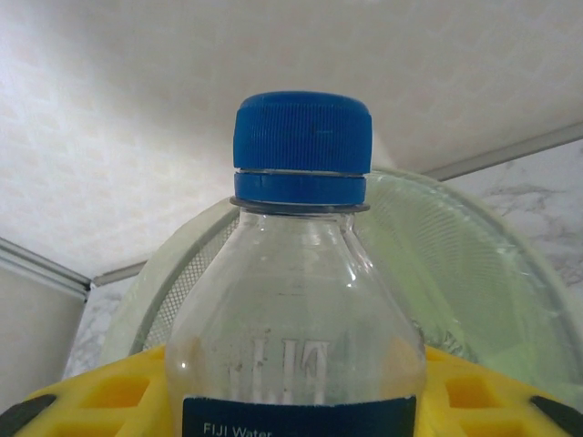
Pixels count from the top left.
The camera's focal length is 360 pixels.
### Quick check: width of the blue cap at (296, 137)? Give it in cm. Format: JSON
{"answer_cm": 3.1}

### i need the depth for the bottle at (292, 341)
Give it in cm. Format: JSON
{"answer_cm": 6.4}

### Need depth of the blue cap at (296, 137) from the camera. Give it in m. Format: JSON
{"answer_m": 0.074}

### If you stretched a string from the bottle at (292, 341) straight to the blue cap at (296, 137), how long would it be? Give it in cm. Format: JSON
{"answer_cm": 4.0}

